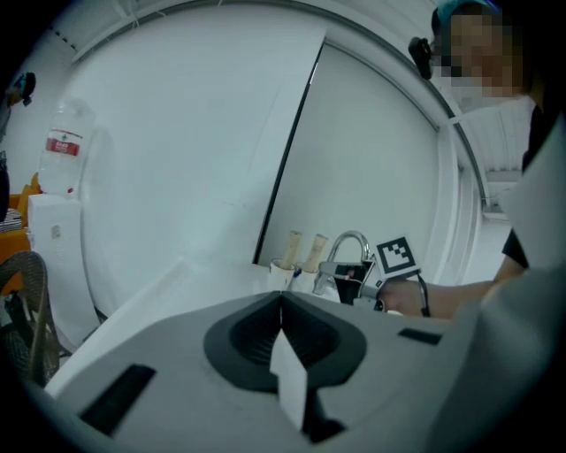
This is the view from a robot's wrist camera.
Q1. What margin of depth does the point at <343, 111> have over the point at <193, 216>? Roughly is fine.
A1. 21 centimetres.

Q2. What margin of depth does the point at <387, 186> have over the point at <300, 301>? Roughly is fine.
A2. 63 centimetres.

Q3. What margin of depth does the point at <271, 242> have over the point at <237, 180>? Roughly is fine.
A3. 20 centimetres.

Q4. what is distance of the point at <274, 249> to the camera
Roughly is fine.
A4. 63 centimetres.

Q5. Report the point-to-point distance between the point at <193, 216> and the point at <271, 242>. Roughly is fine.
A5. 35 centimetres.

